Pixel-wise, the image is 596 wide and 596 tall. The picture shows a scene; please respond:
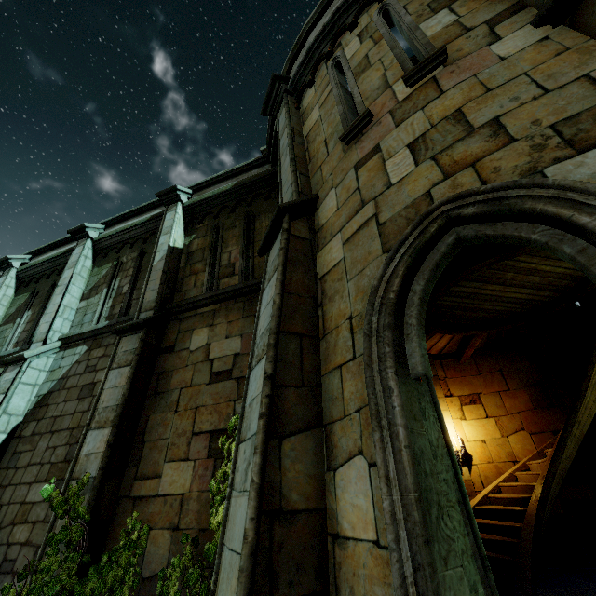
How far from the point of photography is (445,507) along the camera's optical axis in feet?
6.57

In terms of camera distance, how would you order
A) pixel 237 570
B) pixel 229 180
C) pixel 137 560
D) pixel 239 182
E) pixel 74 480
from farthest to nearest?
pixel 229 180 → pixel 239 182 → pixel 74 480 → pixel 137 560 → pixel 237 570

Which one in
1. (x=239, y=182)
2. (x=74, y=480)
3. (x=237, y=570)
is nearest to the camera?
(x=237, y=570)

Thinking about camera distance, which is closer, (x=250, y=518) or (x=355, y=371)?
(x=250, y=518)

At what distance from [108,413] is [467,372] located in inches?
399

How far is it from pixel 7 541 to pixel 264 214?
8.12 m

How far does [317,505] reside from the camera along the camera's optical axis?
8.23 ft

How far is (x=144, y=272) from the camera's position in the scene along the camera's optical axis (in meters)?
8.42

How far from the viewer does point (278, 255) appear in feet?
12.4

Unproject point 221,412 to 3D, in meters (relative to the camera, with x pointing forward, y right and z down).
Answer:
(5.15, -1.33, 1.97)

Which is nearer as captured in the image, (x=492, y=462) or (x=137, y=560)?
(x=137, y=560)

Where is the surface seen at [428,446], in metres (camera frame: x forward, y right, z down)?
(2.20, 0.97, 1.10)

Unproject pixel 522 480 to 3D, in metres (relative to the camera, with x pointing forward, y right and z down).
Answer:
(7.61, 5.74, 4.67)

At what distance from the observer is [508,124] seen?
260 centimetres

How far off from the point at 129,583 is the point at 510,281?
26.6 feet

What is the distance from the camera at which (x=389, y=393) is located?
228 centimetres

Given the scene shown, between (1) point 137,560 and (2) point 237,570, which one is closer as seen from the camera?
(2) point 237,570

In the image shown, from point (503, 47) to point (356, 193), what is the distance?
208 centimetres

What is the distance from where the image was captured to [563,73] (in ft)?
8.48

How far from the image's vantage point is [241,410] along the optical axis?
3377 mm

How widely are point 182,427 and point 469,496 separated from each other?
784 cm

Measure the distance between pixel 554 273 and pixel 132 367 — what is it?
867cm

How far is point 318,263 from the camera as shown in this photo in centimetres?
403
